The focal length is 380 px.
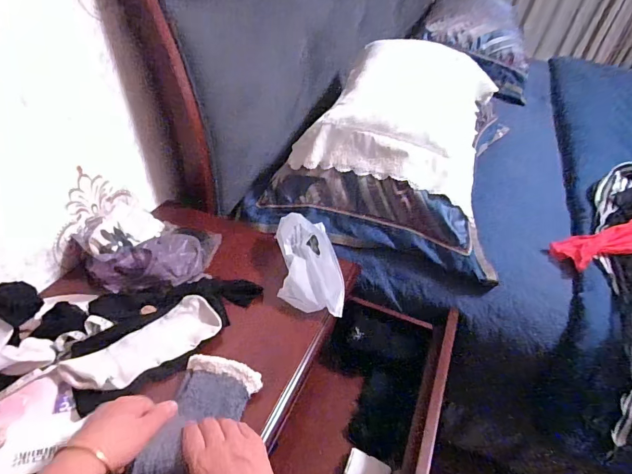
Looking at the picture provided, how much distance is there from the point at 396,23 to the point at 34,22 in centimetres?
129.0

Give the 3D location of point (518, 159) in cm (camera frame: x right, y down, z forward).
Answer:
(57.3, -21.4, 112.2)

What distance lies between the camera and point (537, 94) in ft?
5.16

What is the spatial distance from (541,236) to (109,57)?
33.48 inches

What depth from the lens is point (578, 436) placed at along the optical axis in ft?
2.17

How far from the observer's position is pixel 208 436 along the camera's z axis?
0.39m

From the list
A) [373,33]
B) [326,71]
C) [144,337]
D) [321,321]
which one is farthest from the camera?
[373,33]

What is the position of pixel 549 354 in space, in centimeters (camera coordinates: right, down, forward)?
(41.1, 20.9, 67.1)

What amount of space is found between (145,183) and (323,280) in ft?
1.39

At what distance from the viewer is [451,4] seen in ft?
4.75

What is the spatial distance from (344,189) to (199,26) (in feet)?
1.24

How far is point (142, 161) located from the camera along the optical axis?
2.481ft

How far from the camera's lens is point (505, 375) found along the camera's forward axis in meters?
0.74

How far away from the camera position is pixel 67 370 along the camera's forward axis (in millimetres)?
479

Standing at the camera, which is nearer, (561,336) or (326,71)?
(561,336)

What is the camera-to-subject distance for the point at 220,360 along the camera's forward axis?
511 millimetres

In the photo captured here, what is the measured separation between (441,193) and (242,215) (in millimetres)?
419

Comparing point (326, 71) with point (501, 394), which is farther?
point (326, 71)

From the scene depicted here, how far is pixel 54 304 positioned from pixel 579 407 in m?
0.88

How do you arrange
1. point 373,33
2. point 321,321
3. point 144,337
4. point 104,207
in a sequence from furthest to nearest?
point 373,33 → point 104,207 → point 321,321 → point 144,337

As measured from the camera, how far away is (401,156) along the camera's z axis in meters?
0.75

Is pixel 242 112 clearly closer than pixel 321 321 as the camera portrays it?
No

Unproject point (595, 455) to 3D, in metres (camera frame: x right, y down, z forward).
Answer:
(0.486, 0.381, 0.646)
